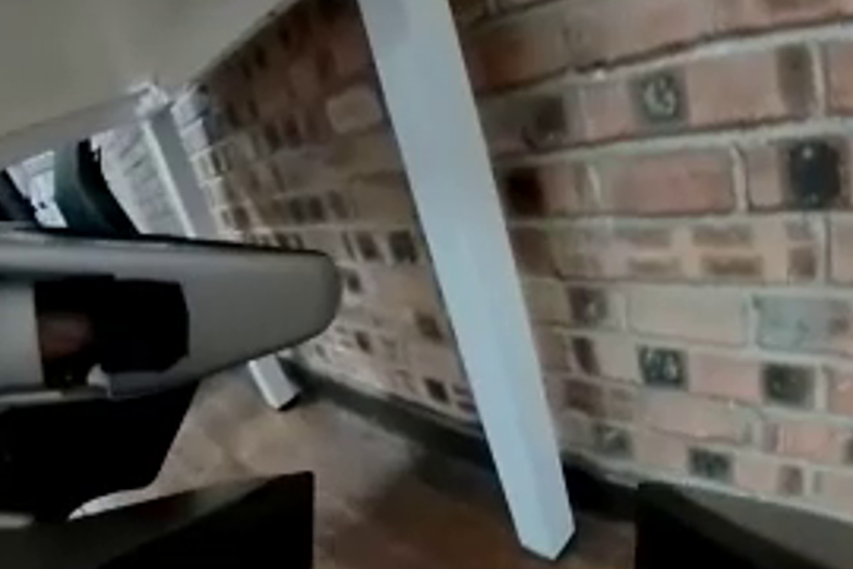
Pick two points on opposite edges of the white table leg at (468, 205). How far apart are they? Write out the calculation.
Real size: about 6.2 cm
Edge pixels: (423, 218), (496, 198)
Apparent size = sqrt((496 - 423)^2 + (218 - 198)^2) = 76 px
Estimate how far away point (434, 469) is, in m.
0.700
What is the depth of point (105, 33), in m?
0.365
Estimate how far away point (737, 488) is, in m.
0.406
